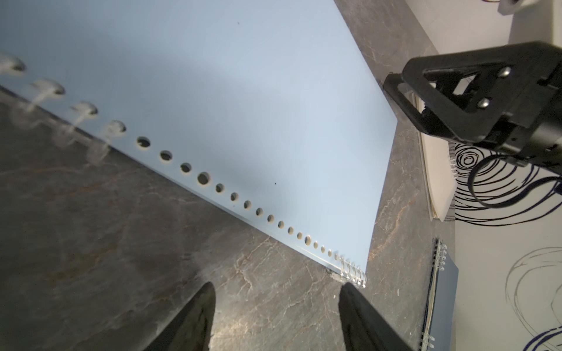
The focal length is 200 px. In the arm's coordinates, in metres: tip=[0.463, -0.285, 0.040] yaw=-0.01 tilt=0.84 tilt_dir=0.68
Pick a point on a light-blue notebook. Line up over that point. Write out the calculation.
Light-blue notebook: pixel (243, 106)
Where the gripper would land: (247, 268)
Gap right in the image: about -0.005 m
Gap up in the image: about 0.090 m
Image right, in the arm's axes = (cos(yaw), sin(yaw)) = (cos(-0.01), sin(-0.01)) = (1.000, -0.010)
Image up, in the arm's axes = (-sin(yaw), cos(yaw)) = (0.010, 1.000)
Move = gap right * image right + gap up * image up = -0.005 * (1.000, -0.010) + 0.090 * (0.010, 1.000) = (-0.004, 0.090) m
Target = tip + move = (0.463, -0.285) + (-0.004, 0.090) = (0.459, -0.195) m
Distance to move = sqrt((-0.004)^2 + 0.090^2) = 0.090 m
Lined up before moving (within 0.02 m)? 0.090 >= 0.02, so no
